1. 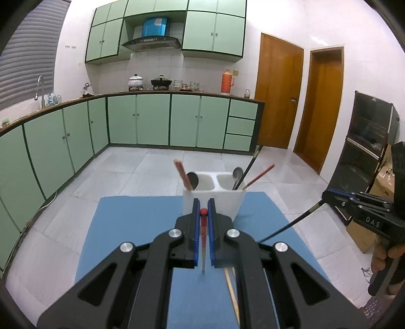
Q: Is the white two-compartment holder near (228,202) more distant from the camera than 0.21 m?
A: yep
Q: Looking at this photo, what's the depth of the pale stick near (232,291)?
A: around 0.225 m
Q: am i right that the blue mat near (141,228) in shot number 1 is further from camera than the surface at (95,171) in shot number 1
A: nope
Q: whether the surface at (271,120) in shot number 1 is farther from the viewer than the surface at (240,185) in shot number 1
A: yep
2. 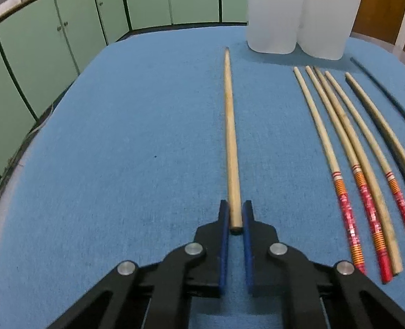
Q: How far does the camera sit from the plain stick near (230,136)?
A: around 0.160 m
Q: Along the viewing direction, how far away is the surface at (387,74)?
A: around 0.213 m
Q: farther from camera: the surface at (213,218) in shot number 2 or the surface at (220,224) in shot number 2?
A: the surface at (213,218) in shot number 2
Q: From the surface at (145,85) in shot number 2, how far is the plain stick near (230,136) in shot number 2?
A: around 0.126 m
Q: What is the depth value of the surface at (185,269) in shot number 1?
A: around 0.267 m
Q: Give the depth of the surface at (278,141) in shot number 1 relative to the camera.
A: around 2.658 m
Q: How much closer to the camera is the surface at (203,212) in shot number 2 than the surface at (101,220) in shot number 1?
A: 0.208 m
